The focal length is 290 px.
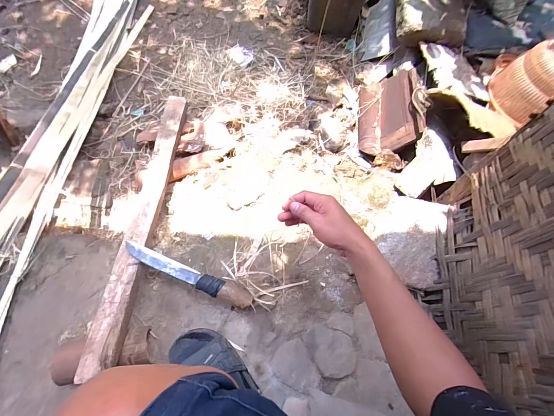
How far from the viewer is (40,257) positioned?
724 mm

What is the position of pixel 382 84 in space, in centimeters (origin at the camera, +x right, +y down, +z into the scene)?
(35.9, -42.2, 100.3)

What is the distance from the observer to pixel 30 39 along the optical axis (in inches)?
43.31

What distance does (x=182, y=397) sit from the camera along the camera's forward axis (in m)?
0.20

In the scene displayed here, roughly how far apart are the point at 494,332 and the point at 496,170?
0.29 metres

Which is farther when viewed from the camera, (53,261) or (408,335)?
(53,261)

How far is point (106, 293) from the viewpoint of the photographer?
2.003 ft

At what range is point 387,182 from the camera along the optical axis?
83.0cm

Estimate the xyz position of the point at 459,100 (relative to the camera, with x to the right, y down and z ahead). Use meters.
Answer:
(0.442, -0.260, 0.712)

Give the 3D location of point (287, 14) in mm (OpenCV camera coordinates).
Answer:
(40, -742, 1132)

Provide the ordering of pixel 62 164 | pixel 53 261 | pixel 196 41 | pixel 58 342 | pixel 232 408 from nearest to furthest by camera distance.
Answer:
1. pixel 232 408
2. pixel 58 342
3. pixel 53 261
4. pixel 62 164
5. pixel 196 41

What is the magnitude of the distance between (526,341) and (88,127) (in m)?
1.17

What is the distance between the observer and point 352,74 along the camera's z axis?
1066 mm

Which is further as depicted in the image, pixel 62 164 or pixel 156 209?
pixel 62 164

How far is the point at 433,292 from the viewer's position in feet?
2.12

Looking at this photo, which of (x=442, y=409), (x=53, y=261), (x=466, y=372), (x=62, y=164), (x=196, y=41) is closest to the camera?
(x=442, y=409)

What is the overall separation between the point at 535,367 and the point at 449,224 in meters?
0.30

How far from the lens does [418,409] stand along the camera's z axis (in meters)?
0.37

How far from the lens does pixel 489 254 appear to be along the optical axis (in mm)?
547

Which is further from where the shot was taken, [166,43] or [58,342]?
[166,43]

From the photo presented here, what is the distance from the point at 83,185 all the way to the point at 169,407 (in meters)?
0.83

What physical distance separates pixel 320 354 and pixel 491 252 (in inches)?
15.95

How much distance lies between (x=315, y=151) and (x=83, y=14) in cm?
106.4
